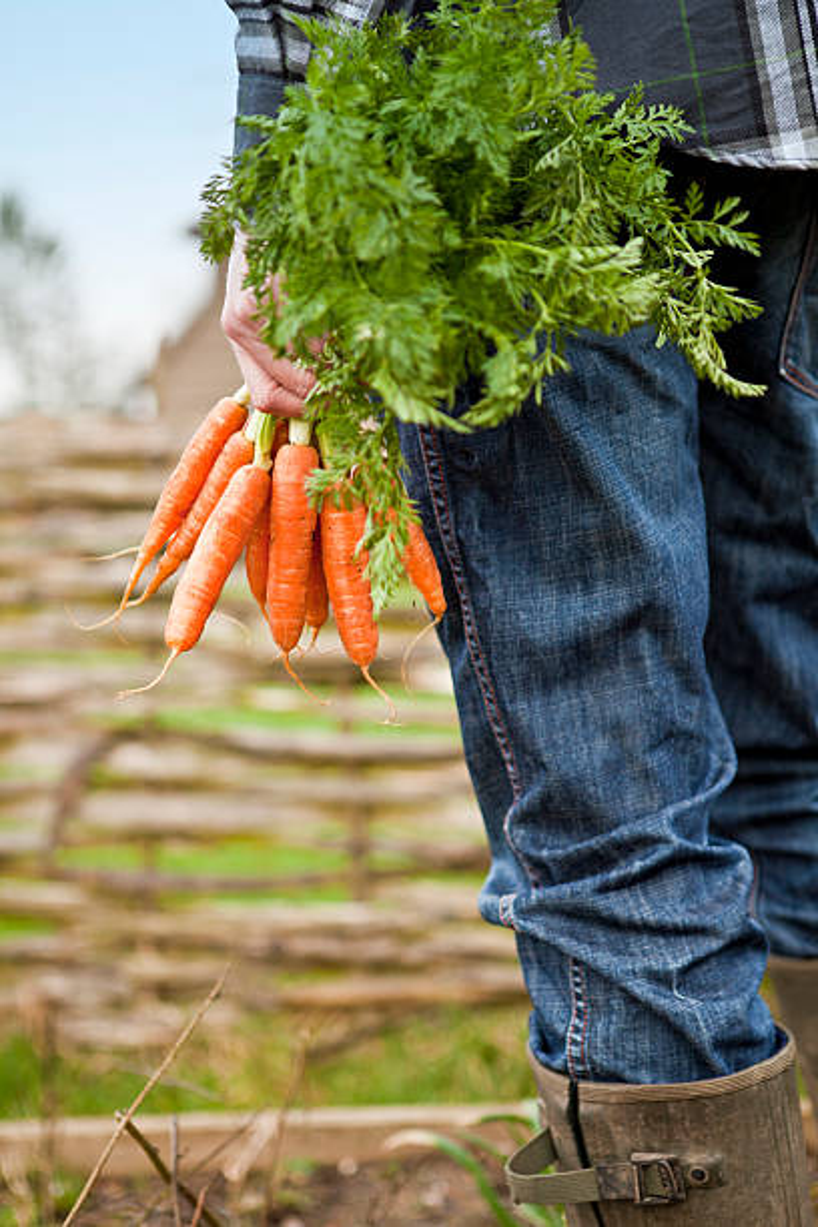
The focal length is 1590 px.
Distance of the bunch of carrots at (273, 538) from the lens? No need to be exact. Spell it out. eighty-six centimetres
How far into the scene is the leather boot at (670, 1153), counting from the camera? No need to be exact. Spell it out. seventy-nine centimetres
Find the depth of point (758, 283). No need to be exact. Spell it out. eighty-five centimetres
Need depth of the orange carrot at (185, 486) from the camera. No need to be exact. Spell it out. ninety centimetres
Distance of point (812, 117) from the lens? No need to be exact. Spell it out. seventy-eight centimetres
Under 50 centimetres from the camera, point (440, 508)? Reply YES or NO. NO
